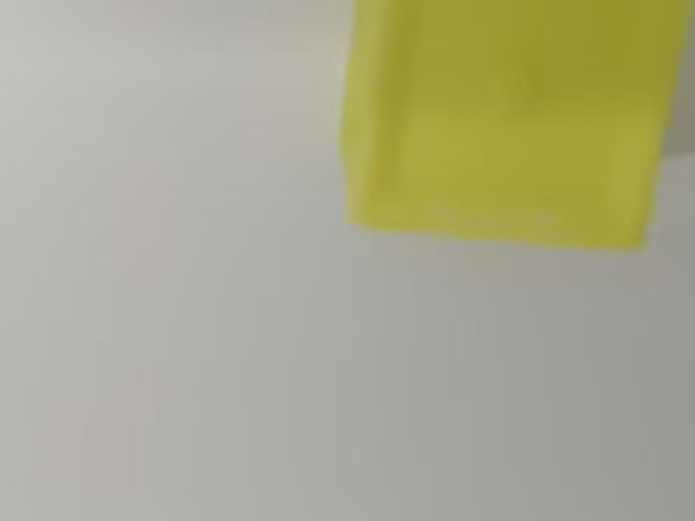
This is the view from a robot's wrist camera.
<question>How far into the scene is the point at (211, 22), counting from the camera in inches?</question>
<answer>11.1 inches</answer>
<question>am i right that the point at (501, 101) is further from camera than the point at (335, 322)
Answer yes or no.</question>
<answer>no</answer>
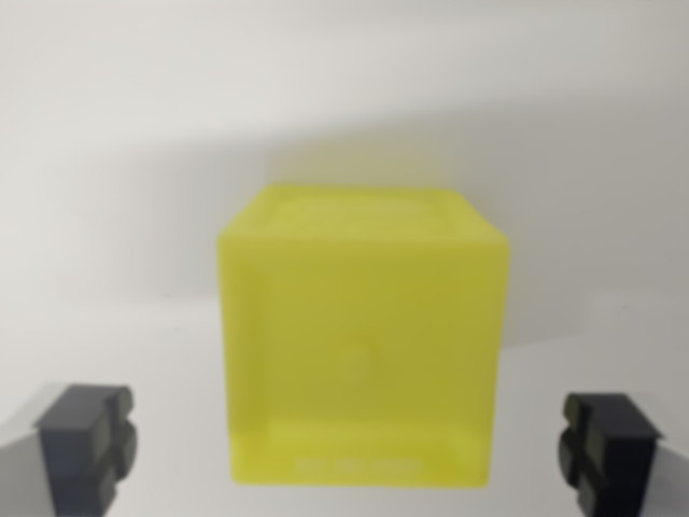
<question>How far into the scene is the point at (644, 220), counting from the camera in inches?</question>
<answer>6.0 inches</answer>
<question>am i right that the point at (434, 493) is further from camera than the point at (649, 143)
Answer yes or no.</question>
<answer>yes</answer>
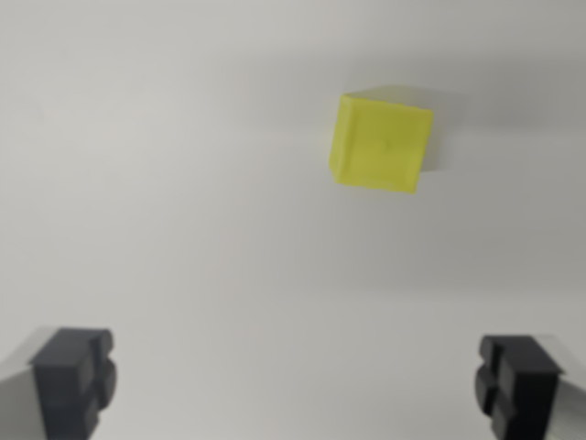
<question>How far into the scene is the point at (336, 171), counting from the camera in inches?</question>
<answer>12.2 inches</answer>
